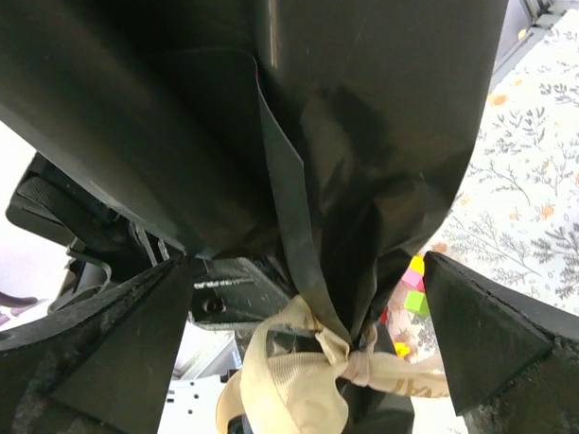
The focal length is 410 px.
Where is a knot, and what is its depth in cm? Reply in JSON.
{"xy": [357, 373], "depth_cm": 15.3}
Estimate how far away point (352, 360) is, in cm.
15.2
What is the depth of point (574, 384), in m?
0.064
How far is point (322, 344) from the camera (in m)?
0.149
